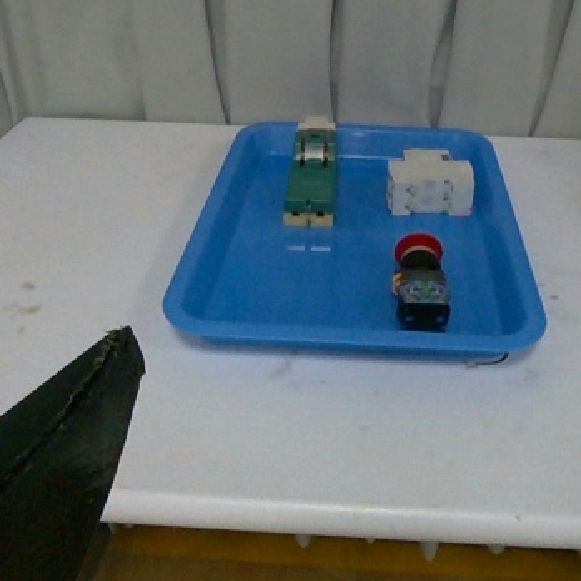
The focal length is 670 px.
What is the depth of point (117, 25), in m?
0.705
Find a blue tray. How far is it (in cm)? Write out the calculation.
Position in the image: (258, 280)
Edges: (196, 227), (524, 247)
Apparent span = √((524 - 196)² + (247 - 227)²) = 329 px
Actual span ≈ 26.1 cm
Distance from the camera = focal length · actual span / apparent span = 670 · 26.1 / 329 = 53.2 cm
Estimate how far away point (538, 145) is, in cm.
73.9
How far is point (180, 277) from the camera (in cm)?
47.7
